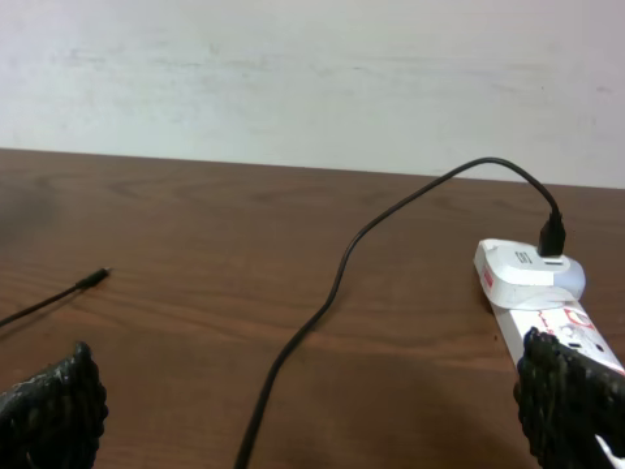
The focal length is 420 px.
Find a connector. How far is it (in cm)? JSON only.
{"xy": [552, 235], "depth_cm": 31.9}
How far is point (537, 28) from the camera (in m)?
0.503
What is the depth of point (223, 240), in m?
0.454
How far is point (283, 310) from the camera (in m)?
0.360
